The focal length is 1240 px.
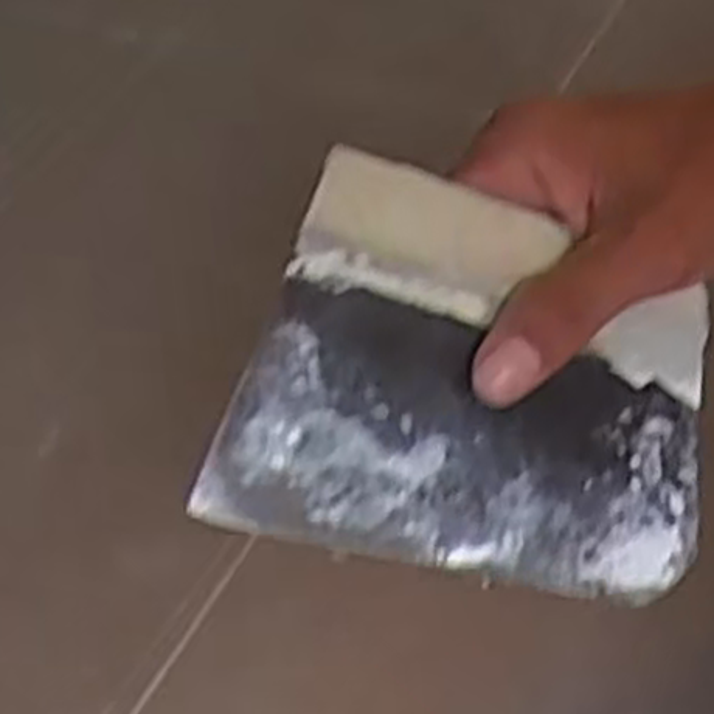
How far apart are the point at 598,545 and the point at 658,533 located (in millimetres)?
20

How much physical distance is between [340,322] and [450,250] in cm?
4.0

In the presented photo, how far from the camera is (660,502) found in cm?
34.4

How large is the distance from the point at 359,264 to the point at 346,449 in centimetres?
4.7

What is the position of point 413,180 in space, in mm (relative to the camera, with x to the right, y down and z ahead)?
(15, -46, 329)

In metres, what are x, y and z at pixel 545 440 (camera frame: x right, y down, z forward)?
(0.051, 0.022, 0.335)

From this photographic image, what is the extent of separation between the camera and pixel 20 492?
0.667m

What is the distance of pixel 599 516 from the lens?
1.108ft

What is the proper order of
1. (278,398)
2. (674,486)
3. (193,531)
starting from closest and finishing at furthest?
(278,398), (674,486), (193,531)

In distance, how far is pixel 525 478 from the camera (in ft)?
1.089

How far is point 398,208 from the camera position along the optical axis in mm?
330

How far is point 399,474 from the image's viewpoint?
1.053ft

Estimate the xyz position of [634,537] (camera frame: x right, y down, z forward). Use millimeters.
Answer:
(77, 50, 339)

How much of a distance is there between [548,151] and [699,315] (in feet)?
0.210

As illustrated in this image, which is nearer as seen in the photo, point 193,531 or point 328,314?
point 328,314

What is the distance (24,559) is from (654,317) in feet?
1.360

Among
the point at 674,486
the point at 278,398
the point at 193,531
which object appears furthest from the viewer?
the point at 193,531

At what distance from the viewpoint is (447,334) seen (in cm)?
32.9

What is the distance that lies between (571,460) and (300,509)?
7.8cm

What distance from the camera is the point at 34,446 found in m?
0.680

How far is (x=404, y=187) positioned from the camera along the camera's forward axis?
32.9 cm

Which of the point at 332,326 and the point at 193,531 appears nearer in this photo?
the point at 332,326
